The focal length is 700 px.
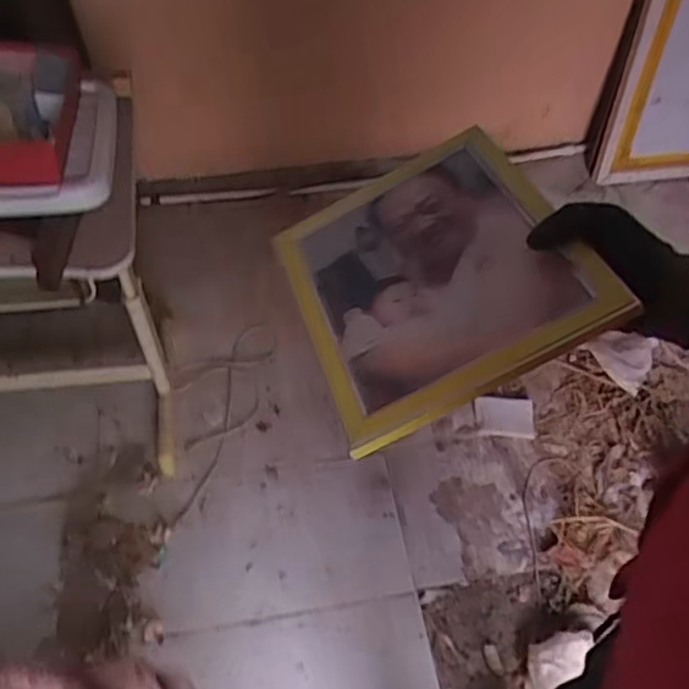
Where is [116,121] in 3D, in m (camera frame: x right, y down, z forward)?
(-0.322, -0.316, 0.988)

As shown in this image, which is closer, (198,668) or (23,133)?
(23,133)

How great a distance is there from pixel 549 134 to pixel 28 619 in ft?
6.009

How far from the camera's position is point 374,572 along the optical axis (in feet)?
4.437

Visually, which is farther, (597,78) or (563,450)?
(597,78)

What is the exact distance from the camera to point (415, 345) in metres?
0.574

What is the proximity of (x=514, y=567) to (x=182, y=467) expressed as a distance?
694mm

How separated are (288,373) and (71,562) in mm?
598

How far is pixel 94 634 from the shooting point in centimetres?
125.1

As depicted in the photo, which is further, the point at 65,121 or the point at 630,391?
the point at 630,391

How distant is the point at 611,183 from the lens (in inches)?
81.11

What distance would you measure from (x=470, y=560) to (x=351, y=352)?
3.009 ft

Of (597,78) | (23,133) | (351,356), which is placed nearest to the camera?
(351,356)

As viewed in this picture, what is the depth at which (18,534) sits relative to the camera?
4.391ft

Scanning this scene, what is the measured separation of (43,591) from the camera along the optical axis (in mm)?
1291

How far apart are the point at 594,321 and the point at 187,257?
4.143 feet

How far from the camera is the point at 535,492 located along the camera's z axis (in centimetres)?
146.7

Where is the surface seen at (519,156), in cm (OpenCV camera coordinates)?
(51.5, -55.0, 204.8)

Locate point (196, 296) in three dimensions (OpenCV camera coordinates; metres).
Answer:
(-0.346, -0.113, 1.629)

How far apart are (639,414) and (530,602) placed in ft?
1.717

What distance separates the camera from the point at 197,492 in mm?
1408

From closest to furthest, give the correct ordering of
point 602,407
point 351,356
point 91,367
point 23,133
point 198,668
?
point 351,356 < point 23,133 < point 198,668 < point 91,367 < point 602,407

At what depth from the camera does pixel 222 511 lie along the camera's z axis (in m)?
1.393
